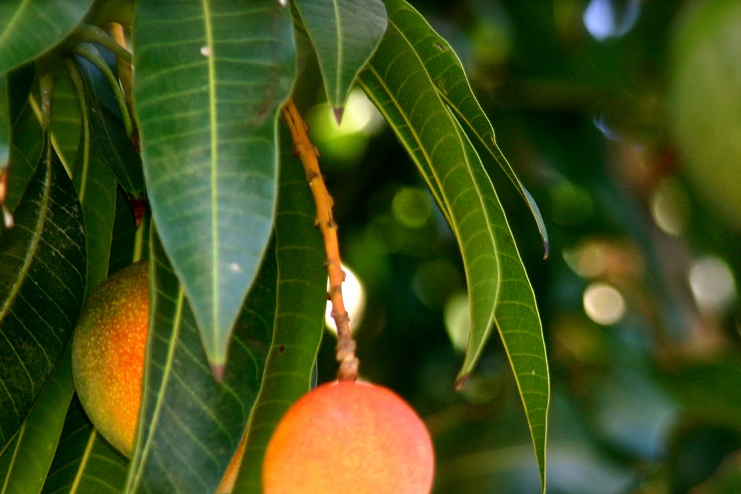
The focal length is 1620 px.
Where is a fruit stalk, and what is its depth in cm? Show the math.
Pixel: (328, 238)
Edges: (290, 99), (354, 380)
Size in pixels = √((354 − 290)² + (380 − 99)²) = 288 px
True size ≈ 11.0 cm
Distance = focal length × true size / size in pixels = 1620 × 11.0 / 288 = 61.9 cm
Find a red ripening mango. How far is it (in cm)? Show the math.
Pixel: (120, 361)
Edges: (98, 287), (217, 493)
Size in pixels = √((217 − 98)² + (493 − 287)²) = 238 px
True size ≈ 9.2 cm
Distance = focal length × true size / size in pixels = 1620 × 9.2 / 238 = 62.6 cm
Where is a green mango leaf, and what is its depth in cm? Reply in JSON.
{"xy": [262, 424], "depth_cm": 63.2}
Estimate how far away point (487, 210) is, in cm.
61.3
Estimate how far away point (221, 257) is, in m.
0.516
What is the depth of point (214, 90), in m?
0.546
